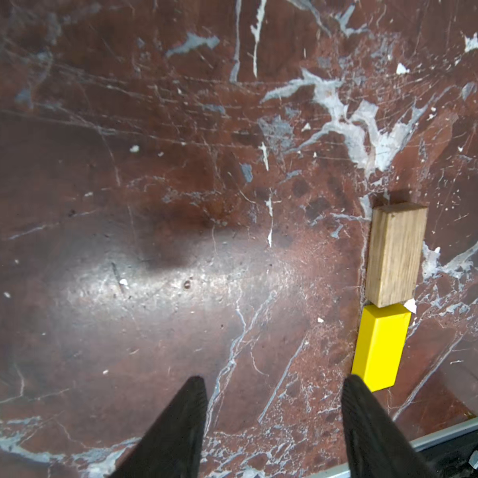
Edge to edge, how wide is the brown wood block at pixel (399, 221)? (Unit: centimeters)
3
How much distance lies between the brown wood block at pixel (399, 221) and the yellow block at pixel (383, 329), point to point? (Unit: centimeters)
7
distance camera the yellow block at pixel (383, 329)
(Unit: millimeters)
179
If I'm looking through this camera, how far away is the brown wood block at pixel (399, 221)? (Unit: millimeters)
156
